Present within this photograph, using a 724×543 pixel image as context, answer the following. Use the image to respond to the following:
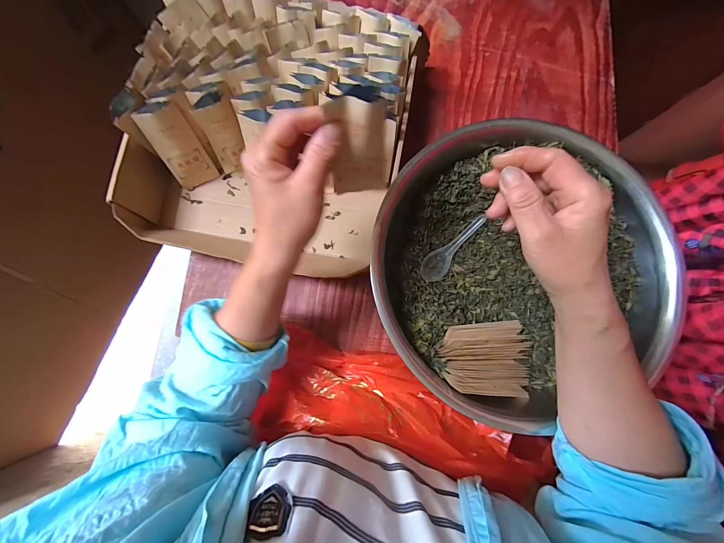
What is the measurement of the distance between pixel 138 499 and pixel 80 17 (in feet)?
2.587

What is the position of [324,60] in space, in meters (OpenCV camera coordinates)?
(-0.047, -0.259, 0.373)

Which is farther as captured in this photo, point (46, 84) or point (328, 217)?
point (46, 84)

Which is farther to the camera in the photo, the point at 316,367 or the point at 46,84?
the point at 46,84

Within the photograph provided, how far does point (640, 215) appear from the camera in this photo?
0.354 metres

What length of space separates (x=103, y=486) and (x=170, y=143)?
0.348m

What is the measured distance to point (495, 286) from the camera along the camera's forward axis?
1.254 ft

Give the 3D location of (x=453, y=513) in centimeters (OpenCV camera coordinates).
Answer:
(7.3, 19.5, 24.7)

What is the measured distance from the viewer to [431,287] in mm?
399

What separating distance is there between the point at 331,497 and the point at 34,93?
2.432ft

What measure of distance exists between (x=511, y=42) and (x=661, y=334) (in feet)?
1.549

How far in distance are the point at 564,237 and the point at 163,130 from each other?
16.64 inches

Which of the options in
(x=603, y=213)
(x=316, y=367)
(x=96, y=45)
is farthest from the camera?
(x=96, y=45)

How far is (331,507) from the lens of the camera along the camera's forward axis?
0.685 ft

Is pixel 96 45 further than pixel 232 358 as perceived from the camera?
Yes

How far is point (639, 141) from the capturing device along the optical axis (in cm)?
104.9

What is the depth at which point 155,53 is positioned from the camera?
0.362 meters

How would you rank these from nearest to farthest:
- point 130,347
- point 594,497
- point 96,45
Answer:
point 594,497, point 96,45, point 130,347

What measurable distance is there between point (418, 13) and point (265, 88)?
321mm

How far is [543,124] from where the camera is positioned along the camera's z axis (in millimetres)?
354

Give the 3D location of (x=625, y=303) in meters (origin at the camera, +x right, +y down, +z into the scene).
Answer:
(0.308, 0.038, 0.358)

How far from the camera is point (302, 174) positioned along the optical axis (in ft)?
0.746

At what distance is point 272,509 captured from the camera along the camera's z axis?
19.3cm
